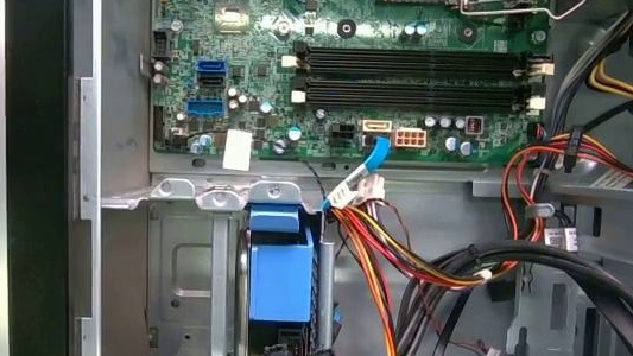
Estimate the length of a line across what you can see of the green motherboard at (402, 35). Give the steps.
Actual span ≈ 24.4 cm
Endpoints: (153, 35), (548, 35)
Span in pixels = 548 - 153 = 395 px
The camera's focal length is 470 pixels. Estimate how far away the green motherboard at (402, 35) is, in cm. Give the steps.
Depth = focal length * actual span / span in pixels = 470 * 24.4 / 395 = 29.0 cm
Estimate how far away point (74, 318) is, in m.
0.15
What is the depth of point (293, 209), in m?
0.16
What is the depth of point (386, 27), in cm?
29.1
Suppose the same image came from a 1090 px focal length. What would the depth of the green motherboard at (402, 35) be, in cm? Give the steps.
Depth = focal length * actual span / span in pixels = 1090 * 24.4 / 395 = 67.3 cm
